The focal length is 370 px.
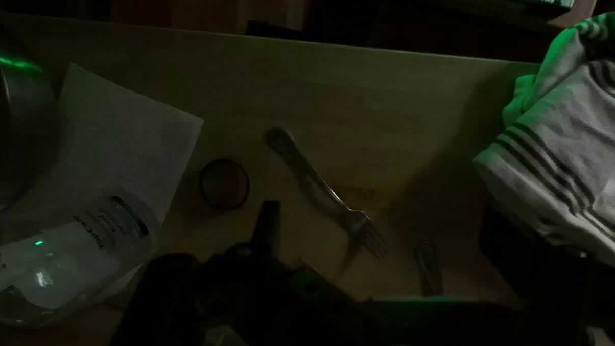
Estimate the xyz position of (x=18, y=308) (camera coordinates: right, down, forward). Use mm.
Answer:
(-210, 99, 273)

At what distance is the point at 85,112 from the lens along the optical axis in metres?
0.448

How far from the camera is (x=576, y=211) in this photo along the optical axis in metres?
0.371

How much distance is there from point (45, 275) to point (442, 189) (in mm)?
397

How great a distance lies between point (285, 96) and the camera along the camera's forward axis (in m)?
0.438

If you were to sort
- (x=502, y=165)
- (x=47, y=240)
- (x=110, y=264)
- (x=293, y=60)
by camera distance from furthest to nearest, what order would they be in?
(x=293, y=60) > (x=502, y=165) > (x=110, y=264) > (x=47, y=240)

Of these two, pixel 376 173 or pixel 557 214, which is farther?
pixel 376 173

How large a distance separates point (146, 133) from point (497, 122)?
41.1cm

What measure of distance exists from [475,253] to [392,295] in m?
0.112

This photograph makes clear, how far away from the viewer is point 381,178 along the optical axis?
443 mm

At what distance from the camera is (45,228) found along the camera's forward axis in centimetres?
31.4

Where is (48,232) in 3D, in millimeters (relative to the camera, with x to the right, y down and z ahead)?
(-213, 49, 309)

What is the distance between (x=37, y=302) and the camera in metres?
0.282

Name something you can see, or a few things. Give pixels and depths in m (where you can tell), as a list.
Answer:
- thin black ring (200, 184)
- silver metal fork (327, 187): 0.443 m

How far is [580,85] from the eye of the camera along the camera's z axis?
373 millimetres

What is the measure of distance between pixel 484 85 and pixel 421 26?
8.46 inches

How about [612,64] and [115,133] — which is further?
[115,133]

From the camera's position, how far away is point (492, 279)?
449 mm
